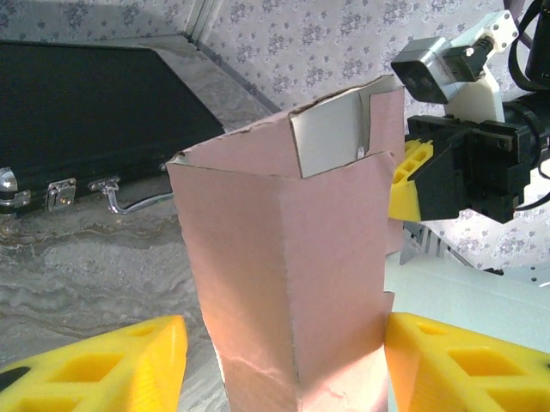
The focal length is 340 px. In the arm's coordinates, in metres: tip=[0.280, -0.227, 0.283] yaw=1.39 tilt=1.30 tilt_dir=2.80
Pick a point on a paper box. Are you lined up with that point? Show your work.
Paper box: at (281, 197)
Going straight down, the gripper lands at: (283, 333)
Gap right in the image ~ -0.025 m
Gap up in the image ~ 0.001 m
Image right, in the arm's axes = (cos(yaw), sin(yaw)) = (cos(1.39), sin(1.39)) = (0.180, 0.984)
Image up, in the arm's axes = (-sin(yaw), cos(yaw)) = (-0.984, 0.180)
Move = gap right * image right + gap up * image up = -0.025 * (0.180, 0.984) + 0.001 * (-0.984, 0.180) = (-0.005, -0.024) m
New position = tip + move = (0.280, -0.227) + (-0.005, -0.024) = (0.275, -0.251) m
Length of the move = sqrt((-0.005)**2 + (-0.024)**2) = 0.025 m
Lined up (within 0.02 m)? 0.025 >= 0.02, so no
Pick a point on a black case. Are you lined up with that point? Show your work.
Black case: at (92, 113)
Going straight down, the gripper lands at: (283, 333)
Gap right in the image ~ -0.145 m
Gap up in the image ~ 0.311 m
Image right, in the arm's axes = (cos(yaw), sin(yaw)) = (cos(1.39), sin(1.39)) = (0.180, 0.984)
Image up, in the arm's axes = (-sin(yaw), cos(yaw)) = (-0.984, 0.180)
Move = gap right * image right + gap up * image up = -0.145 * (0.180, 0.984) + 0.311 * (-0.984, 0.180) = (-0.332, -0.087) m
New position = tip + move = (0.280, -0.227) + (-0.332, -0.087) = (-0.052, -0.314) m
Length of the move = sqrt((-0.332)**2 + (-0.087)**2) = 0.343 m
Lined up (within 0.02 m)? 0.343 >= 0.02, so no
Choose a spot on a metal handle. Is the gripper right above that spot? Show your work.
Metal handle: at (107, 186)
Going straight down, the gripper lands at: (283, 333)
Gap right in the image ~ -0.098 m
Gap up in the image ~ 0.244 m
Image right, in the arm's axes = (cos(yaw), sin(yaw)) = (cos(1.39), sin(1.39)) = (0.180, 0.984)
Image up, in the arm's axes = (-sin(yaw), cos(yaw)) = (-0.984, 0.180)
Move = gap right * image right + gap up * image up = -0.098 * (0.180, 0.984) + 0.244 * (-0.984, 0.180) = (-0.258, -0.053) m
New position = tip + move = (0.280, -0.227) + (-0.258, -0.053) = (0.022, -0.280) m
Length of the move = sqrt((-0.258)**2 + (-0.053)**2) = 0.263 m
Lined up (within 0.02 m)? 0.263 >= 0.02, so no
